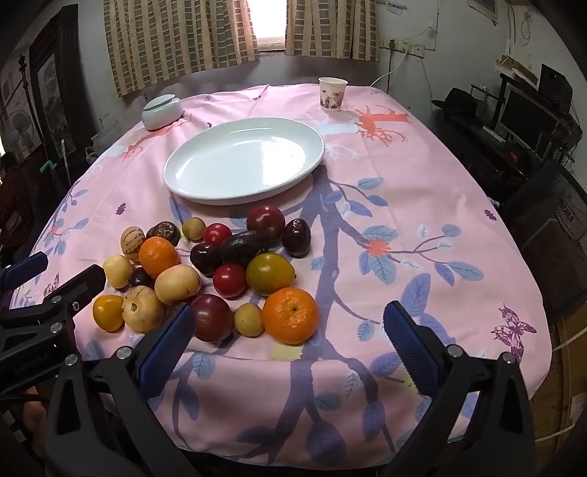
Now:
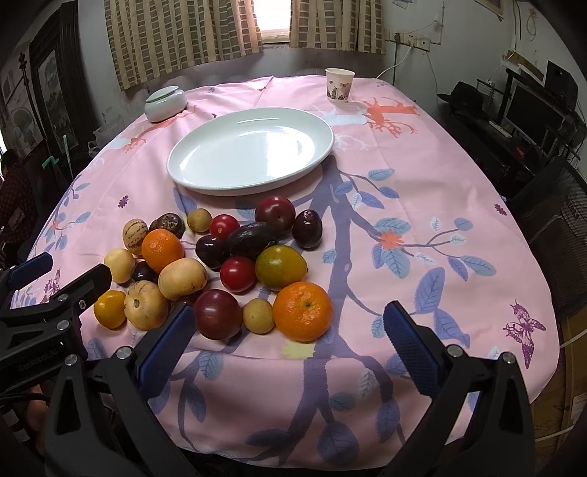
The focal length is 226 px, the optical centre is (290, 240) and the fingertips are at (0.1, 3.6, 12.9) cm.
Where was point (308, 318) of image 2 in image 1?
[294, 322]
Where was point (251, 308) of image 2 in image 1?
[242, 312]
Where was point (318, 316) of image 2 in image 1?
[304, 320]
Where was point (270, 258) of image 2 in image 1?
[259, 265]
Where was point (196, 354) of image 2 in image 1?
[190, 355]
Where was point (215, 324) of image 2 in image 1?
[207, 327]
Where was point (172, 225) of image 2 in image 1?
[168, 233]
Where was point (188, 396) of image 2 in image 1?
[182, 396]
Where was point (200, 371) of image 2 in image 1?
[194, 371]
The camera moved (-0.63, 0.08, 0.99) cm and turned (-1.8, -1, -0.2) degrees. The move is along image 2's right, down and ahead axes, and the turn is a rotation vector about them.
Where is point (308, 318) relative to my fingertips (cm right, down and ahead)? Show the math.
Same point in image 1: (294, 322)
Lens distortion: small
Corrected for the turn = (294, 322) rotated by (1.8, 1, 0.2) degrees = (298, 314)
Disparity in x = 298 - 308 = -10 px
Pixels from centre = 298 - 290 = 8 px
Depth = (focal length · move right - pixels from centre · move ahead) / disparity = (226 · (-0.63) - 8 · 0.99) / (-10) = (-142.38 - 7.92) / (-10) = -150.3 / (-10) = 15.0 cm
Right of the camera ≈ 1.2 cm
Down from the camera ≈ 5.5 cm
Offset = (right, down, depth) - fingertips = (1.2, 5.5, 15.0) - (0.1, 3.6, 12.9) = (1.1, 1.9, 2.1) cm
Is that point where the fingertips would close? no
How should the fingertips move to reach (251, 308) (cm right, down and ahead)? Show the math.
Same point in image 1: (242, 312)
Lens distortion: small
Corrected for the turn = (242, 312) rotated by (1.8, 1, 0.2) degrees = (246, 304)
Disparity in x = 246 - 251 = -5 px, too small to triangulate
Estimated depth ≈ 16.4 cm
Right of the camera ≈ -3.0 cm
Down from the camera ≈ 5.1 cm
Offset = (right, down, depth) - fingertips = (-3.0, 5.1, 16.4) - (0.1, 3.6, 12.9) = (-3.1, 1.5, 3.5) cm
Is that point where the fingertips would close? no
